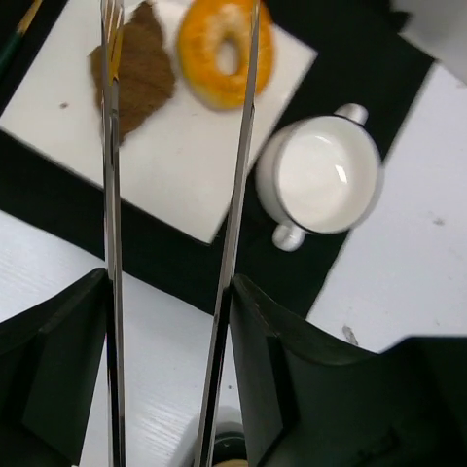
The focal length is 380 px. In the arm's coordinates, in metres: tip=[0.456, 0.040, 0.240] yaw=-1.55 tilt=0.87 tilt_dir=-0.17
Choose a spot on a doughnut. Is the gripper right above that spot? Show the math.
Doughnut: pixel (224, 51)
Where the gripper would land: (127, 247)
Gap right in the picture ~ 0.082 m
Gap up in the picture ~ 0.174 m
Picture right, in the arm's axes = (cos(yaw), sin(yaw)) = (cos(-1.55), sin(-1.55)) = (0.021, -1.000)
Picture up, in the arm's axes = (-sin(yaw), cos(yaw)) = (1.000, 0.021)
Move = gap right * picture right + gap up * picture up = 0.082 * (0.021, -1.000) + 0.174 * (1.000, 0.021) = (0.176, -0.078) m
New position = tip + move = (0.456, 0.040) + (0.176, -0.078) = (0.632, -0.038) m
Length of the move = sqrt(0.176**2 + (-0.078)**2) = 0.193 m
Lined up (within 0.02 m)? 0.193 >= 0.02, so no
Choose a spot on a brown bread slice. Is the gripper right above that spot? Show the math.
Brown bread slice: pixel (136, 70)
Where the gripper would land: (127, 247)
Gap right in the picture ~ 0.005 m
Gap up in the picture ~ 0.152 m
Picture right, in the arm's axes = (cos(yaw), sin(yaw)) = (cos(-1.55), sin(-1.55)) = (0.021, -1.000)
Picture up, in the arm's axes = (-sin(yaw), cos(yaw)) = (1.000, 0.021)
Move = gap right * picture right + gap up * picture up = 0.005 * (0.021, -1.000) + 0.152 * (1.000, 0.021) = (0.152, -0.002) m
New position = tip + move = (0.456, 0.040) + (0.152, -0.002) = (0.608, 0.038) m
Length of the move = sqrt(0.152**2 + (-0.002)**2) = 0.152 m
Lined up (within 0.02 m)? 0.152 >= 0.02, so no
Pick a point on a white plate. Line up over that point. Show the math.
White plate: pixel (193, 175)
Where the gripper would land: (127, 247)
Gap right in the picture ~ 0.057 m
Gap up in the picture ~ 0.066 m
Picture right, in the arm's axes = (cos(yaw), sin(yaw)) = (cos(-1.55), sin(-1.55)) = (0.021, -1.000)
Picture up, in the arm's axes = (-sin(yaw), cos(yaw)) = (1.000, 0.021)
Move = gap right * picture right + gap up * picture up = 0.057 * (0.021, -1.000) + 0.066 * (1.000, 0.021) = (0.067, -0.056) m
New position = tip + move = (0.456, 0.040) + (0.067, -0.056) = (0.523, -0.016) m
Length of the move = sqrt(0.067**2 + (-0.056)**2) = 0.087 m
Lined up already (within 0.02 m)? 0.087 >= 0.02, so no
